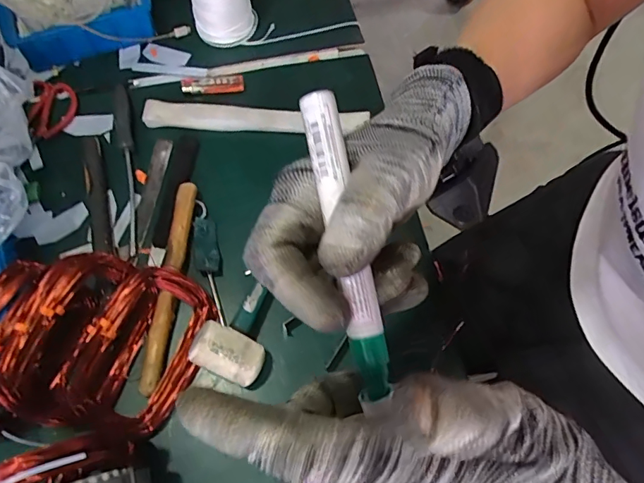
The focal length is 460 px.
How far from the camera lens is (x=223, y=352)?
0.460m

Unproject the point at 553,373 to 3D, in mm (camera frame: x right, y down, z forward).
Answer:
(178, 102, 369)

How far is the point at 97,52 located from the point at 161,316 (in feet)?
1.269

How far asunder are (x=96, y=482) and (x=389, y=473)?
30.8 cm

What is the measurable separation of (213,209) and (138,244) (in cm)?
10.0

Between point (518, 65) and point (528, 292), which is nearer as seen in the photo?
point (518, 65)

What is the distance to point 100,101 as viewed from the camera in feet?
2.040

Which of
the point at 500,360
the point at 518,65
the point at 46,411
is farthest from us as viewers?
the point at 46,411

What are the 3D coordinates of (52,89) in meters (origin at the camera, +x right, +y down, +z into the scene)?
(-0.366, -0.207, 0.606)

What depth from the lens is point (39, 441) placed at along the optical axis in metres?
0.452

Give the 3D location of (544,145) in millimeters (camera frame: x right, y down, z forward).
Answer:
(277, -120, 595)

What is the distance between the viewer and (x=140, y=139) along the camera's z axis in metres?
0.595

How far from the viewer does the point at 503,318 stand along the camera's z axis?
1.313ft

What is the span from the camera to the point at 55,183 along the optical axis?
576mm

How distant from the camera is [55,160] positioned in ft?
1.910

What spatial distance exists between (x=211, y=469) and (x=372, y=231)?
415mm

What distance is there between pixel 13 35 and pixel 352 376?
616mm

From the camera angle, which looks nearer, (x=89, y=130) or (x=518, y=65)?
(x=518, y=65)

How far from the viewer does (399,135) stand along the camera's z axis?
0.688 feet

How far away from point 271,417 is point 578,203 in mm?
357

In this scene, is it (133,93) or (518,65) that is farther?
(133,93)

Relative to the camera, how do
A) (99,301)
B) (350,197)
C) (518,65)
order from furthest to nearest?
1. (99,301)
2. (518,65)
3. (350,197)

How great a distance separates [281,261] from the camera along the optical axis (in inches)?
7.12
